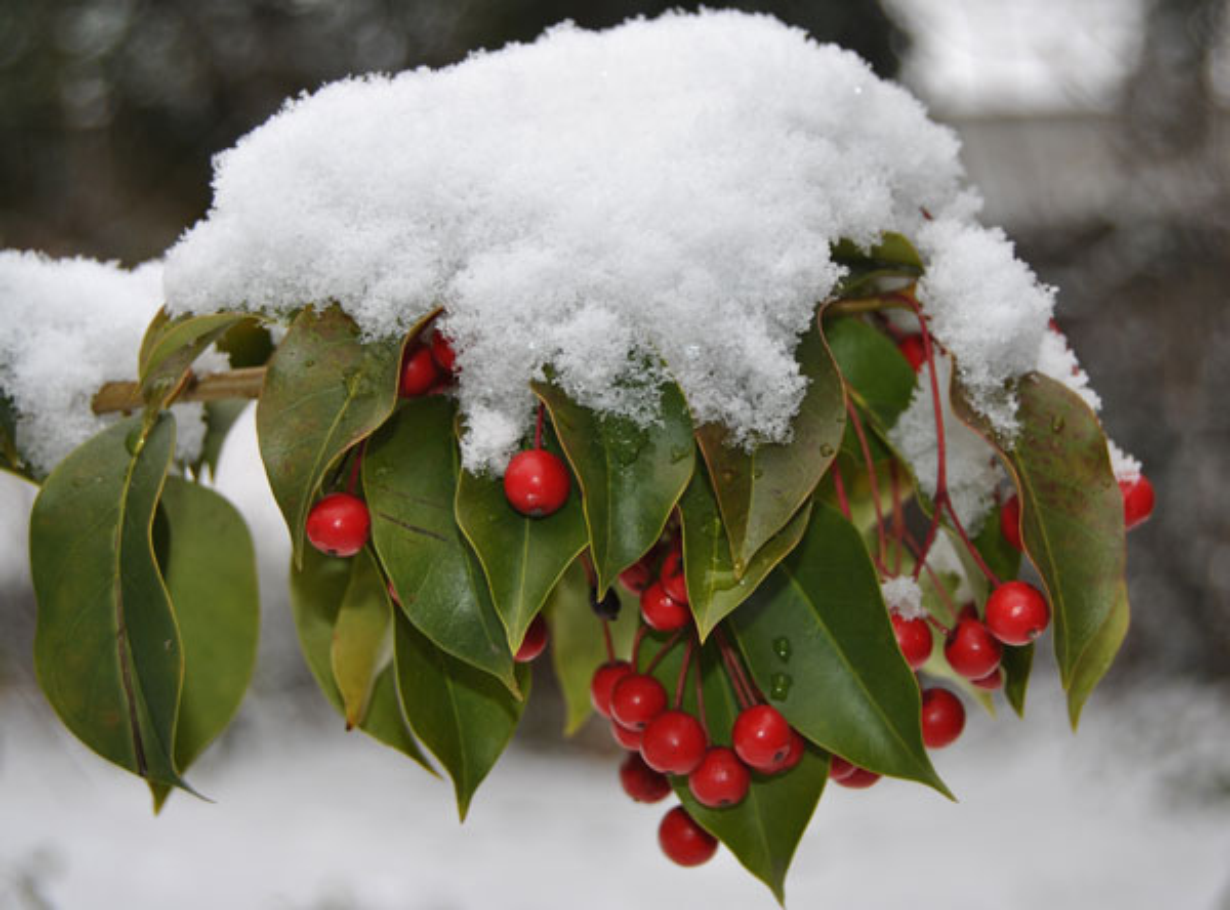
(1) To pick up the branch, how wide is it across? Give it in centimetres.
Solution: Approx. 0.4 centimetres.
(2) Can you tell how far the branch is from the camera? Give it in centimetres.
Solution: Approx. 21.6 centimetres.
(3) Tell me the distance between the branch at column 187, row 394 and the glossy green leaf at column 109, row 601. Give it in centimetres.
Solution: Approx. 3.2 centimetres.
